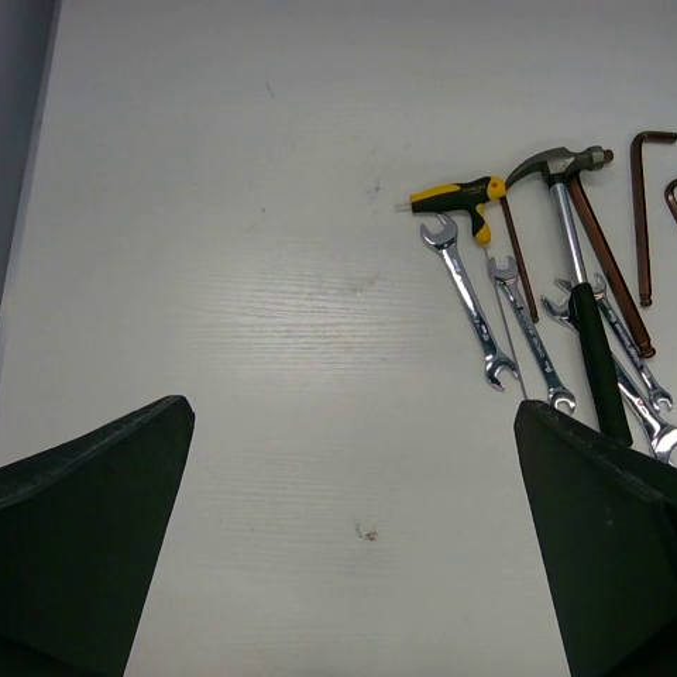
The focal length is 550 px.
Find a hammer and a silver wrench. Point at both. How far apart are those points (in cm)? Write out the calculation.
Hammer: at (557, 165), depth ≈ 44.0 cm
Silver wrench: at (442, 240), depth ≈ 44.3 cm
Gap across the image ≈ 11.0 cm
Depth gap = 44.3 - 44.0 = 0.3 cm
Straight-line distance = sqrt(gap across the image^2 + depth gap^2) = sqrt(11.0^2 + 0.3^2) = 11.0 cm
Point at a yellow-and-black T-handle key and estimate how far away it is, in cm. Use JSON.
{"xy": [470, 196], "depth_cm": 44.1}
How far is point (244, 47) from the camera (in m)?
0.487
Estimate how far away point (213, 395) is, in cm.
41.6
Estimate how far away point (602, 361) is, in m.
0.407
